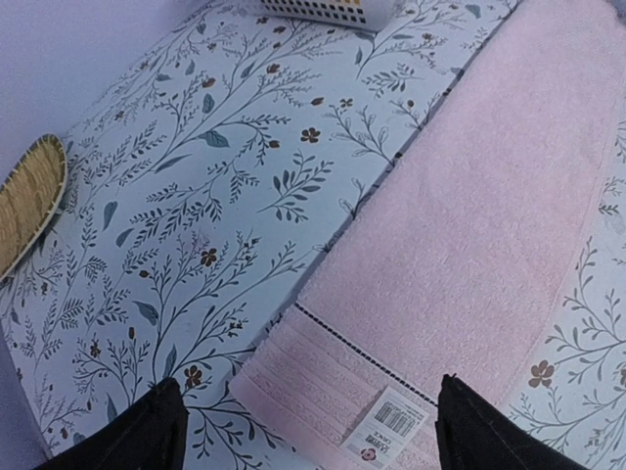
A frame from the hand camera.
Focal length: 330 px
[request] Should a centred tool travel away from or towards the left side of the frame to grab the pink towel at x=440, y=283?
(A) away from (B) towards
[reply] A
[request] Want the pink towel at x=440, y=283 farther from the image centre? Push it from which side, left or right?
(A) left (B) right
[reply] A
